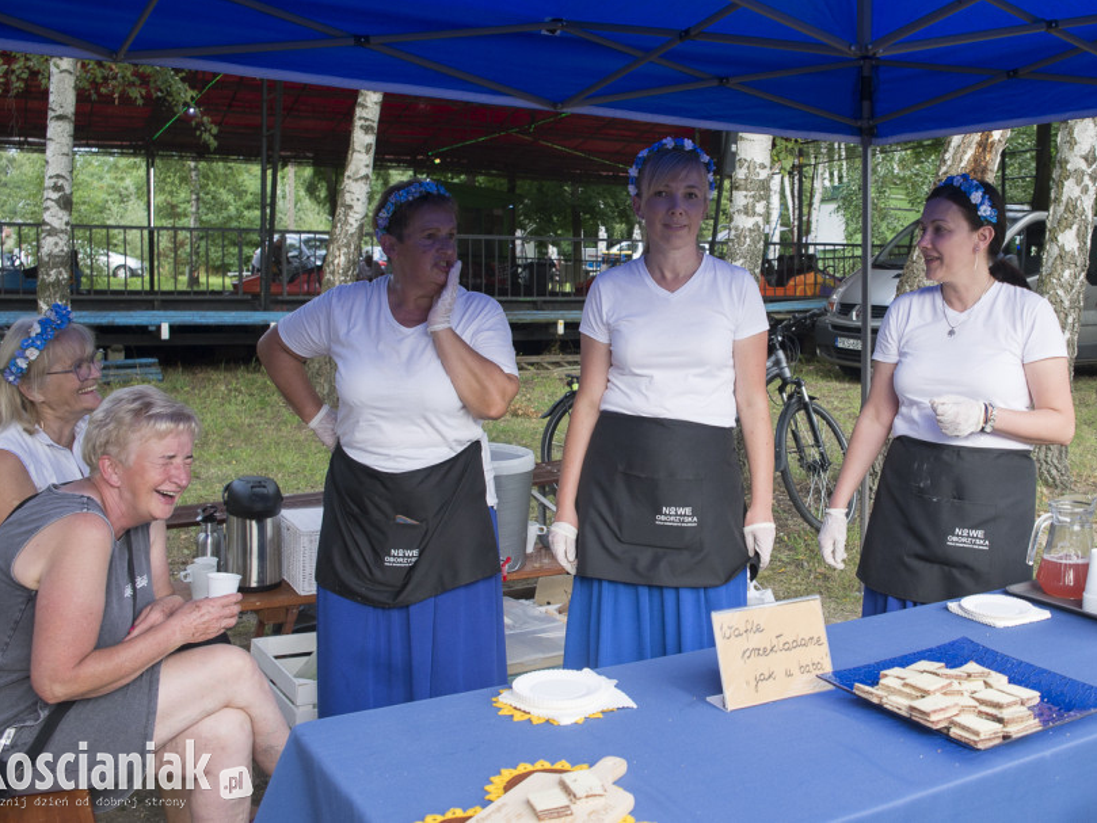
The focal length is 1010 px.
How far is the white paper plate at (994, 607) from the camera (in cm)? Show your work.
Edges: (963, 607), (1035, 607)
Physical span ≈ 15.4 cm
Span in pixels = 1035 − 963 = 72 px
Depth = focal length × physical span ÷ span in pixels = 1010 × 15.4 ÷ 72 = 216.0 cm
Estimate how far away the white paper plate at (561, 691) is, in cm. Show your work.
Edges: (512, 684), (611, 684)
Physical span ≈ 16.2 cm
Span in pixels = 611 − 512 = 99 px
Depth = focal length × physical span ÷ span in pixels = 1010 × 16.2 ÷ 99 = 165.3 cm
